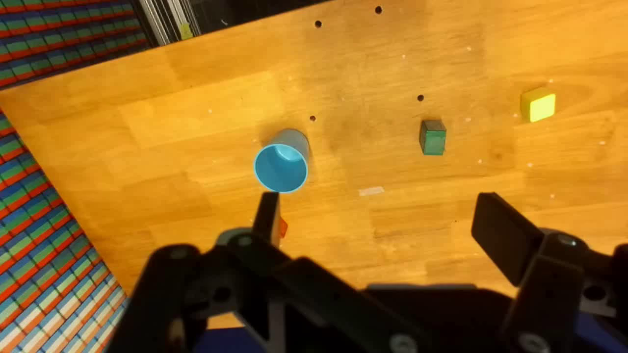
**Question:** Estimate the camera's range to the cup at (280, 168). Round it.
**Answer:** 24 in.

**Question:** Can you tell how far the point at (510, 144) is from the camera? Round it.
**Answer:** I'd say 22 in.

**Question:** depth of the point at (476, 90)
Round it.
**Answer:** That's 21 in.

